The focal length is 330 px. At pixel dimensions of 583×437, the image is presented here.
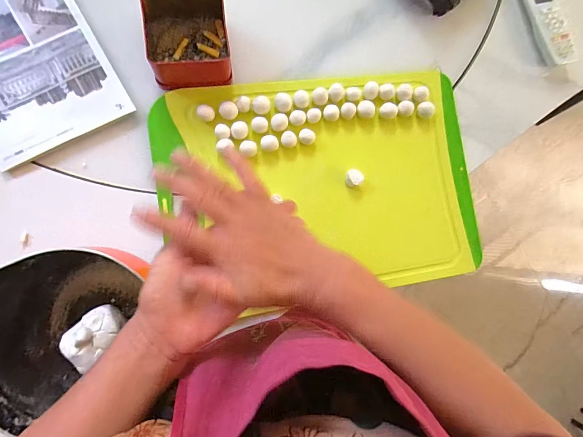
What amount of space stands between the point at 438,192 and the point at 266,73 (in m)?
0.292

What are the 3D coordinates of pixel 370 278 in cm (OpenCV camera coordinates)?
(6.3, 4.8, 26.7)

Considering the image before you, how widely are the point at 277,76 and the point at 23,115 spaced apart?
0.313 meters

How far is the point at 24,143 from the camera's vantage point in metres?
0.389

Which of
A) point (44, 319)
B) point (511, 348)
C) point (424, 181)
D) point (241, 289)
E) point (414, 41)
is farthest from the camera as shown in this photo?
point (511, 348)

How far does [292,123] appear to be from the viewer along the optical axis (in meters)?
0.436

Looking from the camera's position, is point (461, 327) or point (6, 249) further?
point (461, 327)

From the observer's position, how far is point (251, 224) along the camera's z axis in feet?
0.885

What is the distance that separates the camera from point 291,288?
0.256 metres

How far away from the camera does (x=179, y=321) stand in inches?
10.17

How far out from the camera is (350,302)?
25.5 cm

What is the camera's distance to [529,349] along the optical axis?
1288 mm

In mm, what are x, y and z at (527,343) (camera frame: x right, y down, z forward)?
(901, 476, 1272)

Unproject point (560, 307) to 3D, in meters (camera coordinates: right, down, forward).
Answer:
(1.114, 0.368, 1.384)

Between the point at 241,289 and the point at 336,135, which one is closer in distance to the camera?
the point at 241,289

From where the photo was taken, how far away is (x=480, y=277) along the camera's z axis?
132.8cm

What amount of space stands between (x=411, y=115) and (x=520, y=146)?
1.258 meters

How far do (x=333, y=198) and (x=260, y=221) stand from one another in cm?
19.4

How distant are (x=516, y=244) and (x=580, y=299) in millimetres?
313

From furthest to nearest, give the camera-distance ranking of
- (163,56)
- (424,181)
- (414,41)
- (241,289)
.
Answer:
(414,41)
(424,181)
(163,56)
(241,289)

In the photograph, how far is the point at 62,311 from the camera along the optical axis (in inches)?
15.24

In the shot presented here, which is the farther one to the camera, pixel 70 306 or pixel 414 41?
pixel 414 41

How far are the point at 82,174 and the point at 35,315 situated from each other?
17.1 cm
